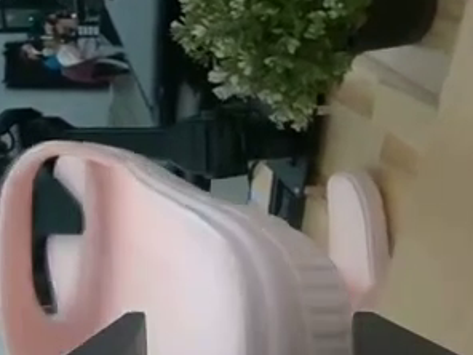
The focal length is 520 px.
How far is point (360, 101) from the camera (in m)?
0.576
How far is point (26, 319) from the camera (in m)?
0.208
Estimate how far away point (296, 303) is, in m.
0.119
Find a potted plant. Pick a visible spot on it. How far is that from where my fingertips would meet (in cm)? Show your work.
Where the fingertips would meet: at (256, 329), depth ≈ 10.9 cm
Potted plant: at (277, 13), depth ≈ 37.4 cm
Forward = object depth − fingertip depth = 37.4 − 10.9 = 26.5 cm
Right of the fingertips ≈ 4.1 cm
Down from the fingertips ≈ -18.2 cm
Distance = √(forward² + right² + down²) = √(26.5² + 4.1² + (-18.2)²) = 32.4 cm
